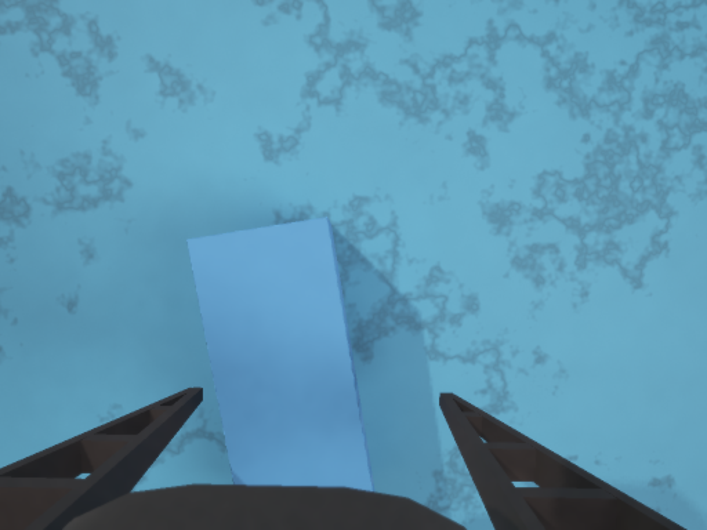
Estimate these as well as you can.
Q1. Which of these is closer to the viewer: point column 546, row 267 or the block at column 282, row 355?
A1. block at column 282, row 355

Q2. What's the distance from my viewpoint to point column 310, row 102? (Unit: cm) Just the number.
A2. 17.8

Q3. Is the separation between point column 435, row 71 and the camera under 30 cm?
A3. yep

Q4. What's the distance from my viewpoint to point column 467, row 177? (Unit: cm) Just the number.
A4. 18.3

